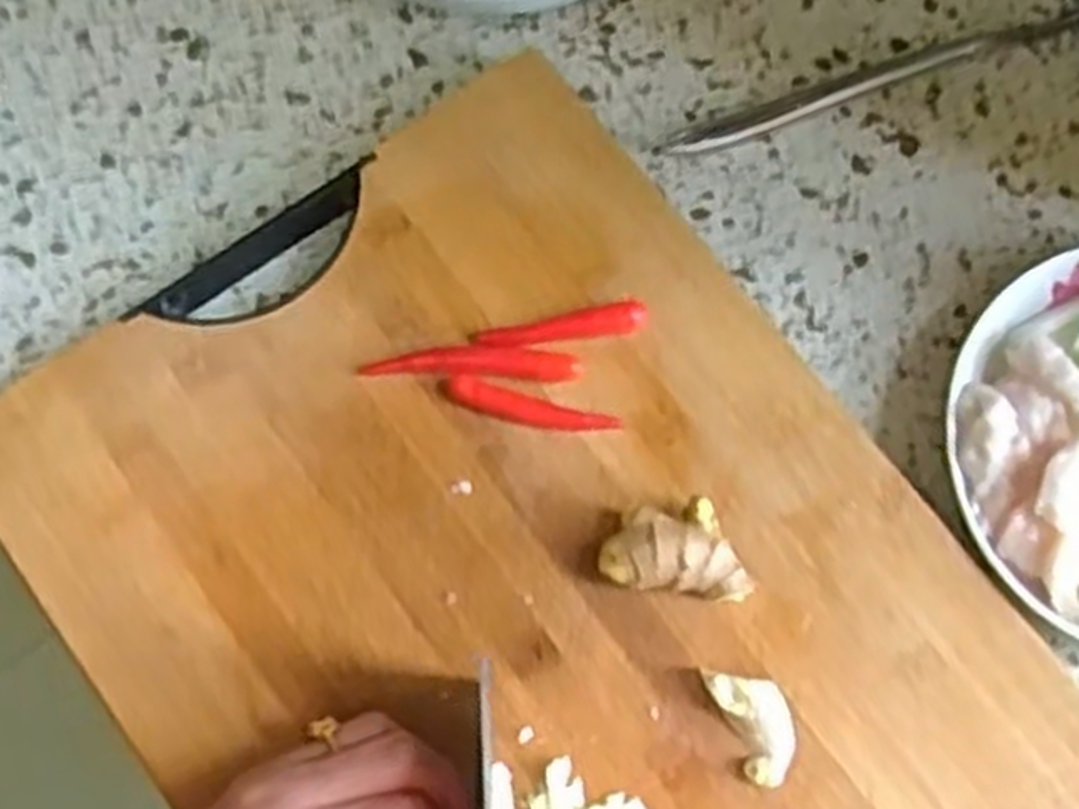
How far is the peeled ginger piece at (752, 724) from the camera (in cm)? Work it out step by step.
Edge pixels: (724, 672), (776, 787)
Physical size ≈ 4.6 cm
Apparent size = √((776 - 724)² + (787 - 672)²) = 126 px
Focal length ≈ 1260 px
Distance = focal length × physical size / apparent size = 1260 × 4.6 / 126 = 46.0 cm
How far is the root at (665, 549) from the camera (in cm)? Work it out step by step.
Edge pixels: (596, 558), (751, 578)
Physical size ≈ 5.9 cm
Apparent size = √((751 - 596)² + (578 - 558)²) = 156 px
Distance = focal length × physical size / apparent size = 1260 × 5.9 / 156 = 47.7 cm
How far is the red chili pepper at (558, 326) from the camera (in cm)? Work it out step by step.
Edge pixels: (476, 344), (645, 306)
Physical size ≈ 6.9 cm
Apparent size = √((645 - 476)² + (344 - 306)²) = 173 px
Distance = focal length × physical size / apparent size = 1260 × 6.9 / 173 = 50.3 cm
